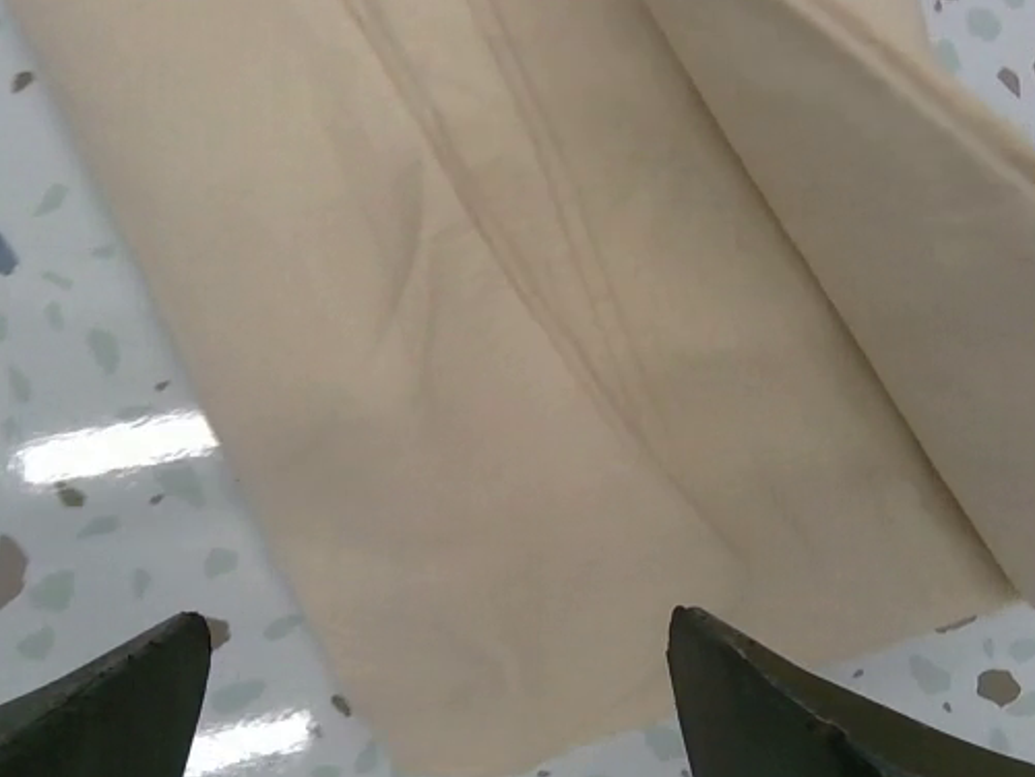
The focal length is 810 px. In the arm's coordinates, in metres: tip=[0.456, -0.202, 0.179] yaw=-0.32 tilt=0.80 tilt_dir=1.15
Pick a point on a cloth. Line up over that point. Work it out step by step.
Cloth: pixel (538, 387)
Going straight down, the gripper lands at: (418, 544)
Error right in the picture: about 0.041 m
Error up in the picture: about 0.054 m
Picture right, in the arm's axes = (cos(yaw), sin(yaw)) = (cos(-0.32), sin(-0.32)) = (0.949, -0.315)
Picture up, in the arm's axes = (-sin(yaw), cos(yaw)) = (0.315, 0.949)
Move = error right * picture right + error up * picture up = 0.041 * (0.949, -0.315) + 0.054 * (0.315, 0.949) = (0.056, 0.038) m
Goal = tip + move = (0.456, -0.202) + (0.056, 0.038) = (0.512, -0.164) m
Length of the move = sqrt(0.056^2 + 0.038^2) = 0.068 m
Already lined up (within 0.02 m)? 0.068 >= 0.02, so no
